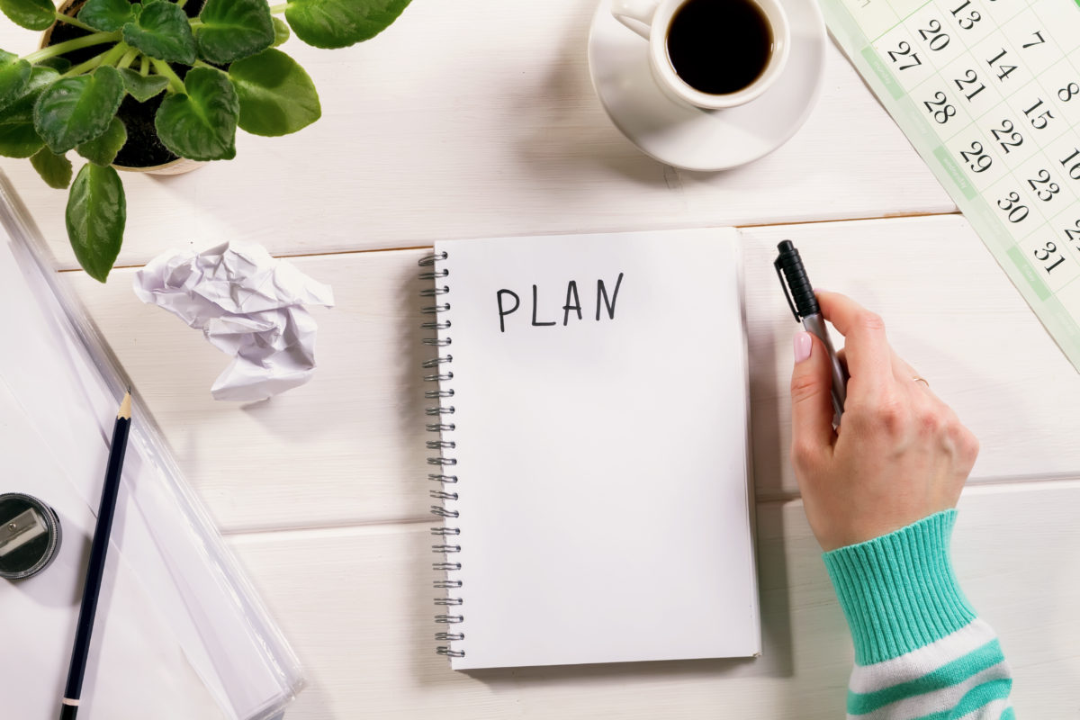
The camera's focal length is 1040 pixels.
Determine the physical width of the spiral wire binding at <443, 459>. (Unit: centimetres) 1.3
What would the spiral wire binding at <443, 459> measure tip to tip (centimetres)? 19.8
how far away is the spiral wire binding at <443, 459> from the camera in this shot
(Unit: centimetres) 51.1
